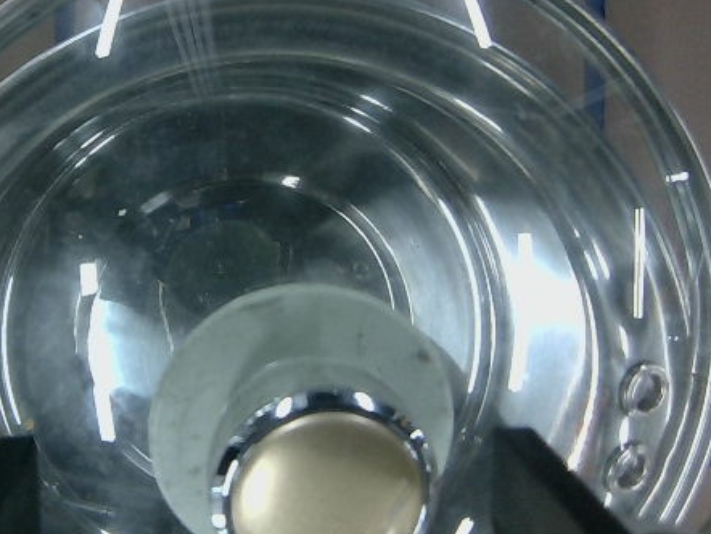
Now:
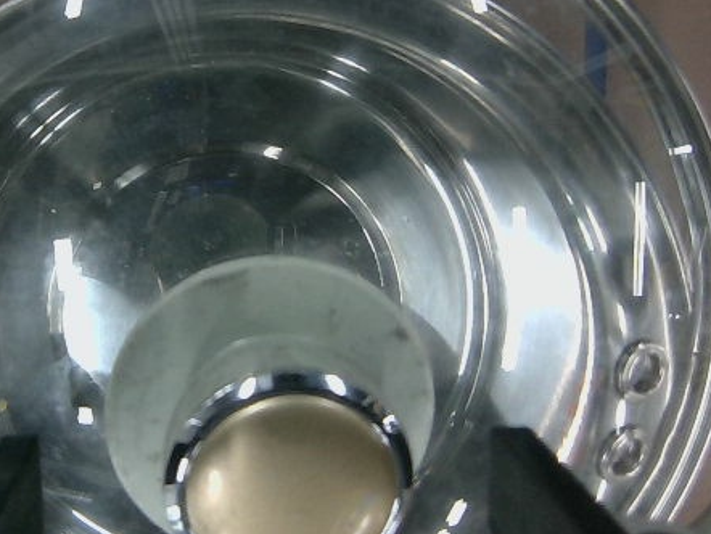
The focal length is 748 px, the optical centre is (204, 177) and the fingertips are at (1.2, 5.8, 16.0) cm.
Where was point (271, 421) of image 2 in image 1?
[308, 437]
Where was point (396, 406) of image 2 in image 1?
[421, 421]
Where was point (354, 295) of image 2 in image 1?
[380, 320]
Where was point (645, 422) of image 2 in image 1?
[648, 438]
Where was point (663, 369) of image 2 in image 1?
[664, 388]
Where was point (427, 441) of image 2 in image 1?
[447, 455]
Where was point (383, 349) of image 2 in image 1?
[407, 370]
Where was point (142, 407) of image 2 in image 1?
[183, 424]
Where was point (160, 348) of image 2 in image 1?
[200, 369]
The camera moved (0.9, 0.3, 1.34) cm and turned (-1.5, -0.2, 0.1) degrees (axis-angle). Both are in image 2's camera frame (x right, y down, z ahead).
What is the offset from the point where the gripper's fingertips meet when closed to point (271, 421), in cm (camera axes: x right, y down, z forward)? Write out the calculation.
In image 1: (308, 437)
Lens distortion: small
Corrected for the turn = (308, 437) rotated by (1.5, 0.2, -0.1) degrees = (310, 415)
Disparity in x = 310 - 271 = 39 px
Pixels from centre = 310 - 204 = 106 px
Depth = (focal length * move right - pixels from centre * move ahead) / disparity = (748 * 0.9 - 106 * 1.34) / 39 = (673.2 - 142.04) / 39 = 531.16 / 39 = 13.6 cm
Right of the camera = (x - centre x) * depth / focal length = (271 - 204) * 13.6 / 748 = 1.2 cm
Down from the camera = (y - centre y) * depth / focal length = (421 - 177) * 13.6 / 748 = 4.4 cm
Offset = (right, down, depth) - fingertips = (1.2, 4.4, 13.6) - (1.2, 5.8, 16.0) = (0.0, -1.4, -2.4) cm
Would closing now pinch that exact spot? maybe
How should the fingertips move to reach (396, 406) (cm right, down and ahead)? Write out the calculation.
In image 1: (421, 421)
Lens distortion: small, but there's too little parallax to triangulate reliably
Estimated depth: about 15.5 cm
Right of the camera = (x - centre x) * depth / focal length = (396 - 204) * 15.5 / 748 = 4.0 cm
Down from the camera = (y - centre y) * depth / focal length = (406 - 177) * 15.5 / 748 = 4.7 cm
Offset = (right, down, depth) - fingertips = (4.0, 4.7, 15.5) - (1.2, 5.8, 16.0) = (2.8, -1.1, -0.5) cm
Would closing now pinch that exact spot? maybe
